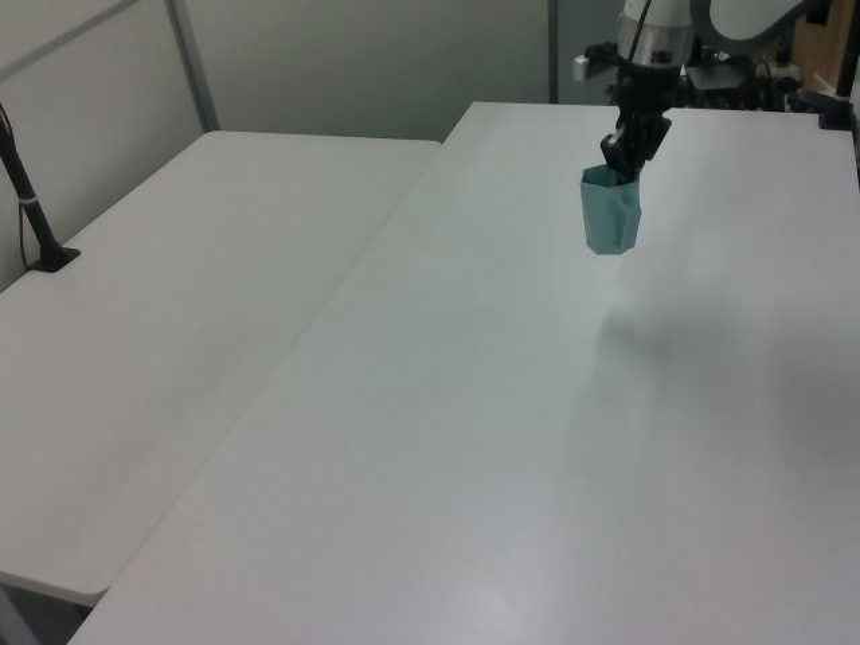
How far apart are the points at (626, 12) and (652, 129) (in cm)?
15.7
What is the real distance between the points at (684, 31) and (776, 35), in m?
0.130
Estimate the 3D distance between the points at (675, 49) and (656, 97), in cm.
6.2
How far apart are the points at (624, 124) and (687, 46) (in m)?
0.116
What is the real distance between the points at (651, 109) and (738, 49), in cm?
16.0
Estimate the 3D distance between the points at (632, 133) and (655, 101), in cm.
5.1
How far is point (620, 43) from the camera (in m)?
0.997
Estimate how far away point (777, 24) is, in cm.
83.5
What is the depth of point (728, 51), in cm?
87.4
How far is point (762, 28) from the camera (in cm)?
83.7
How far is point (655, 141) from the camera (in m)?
1.095
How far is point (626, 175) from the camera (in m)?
1.092
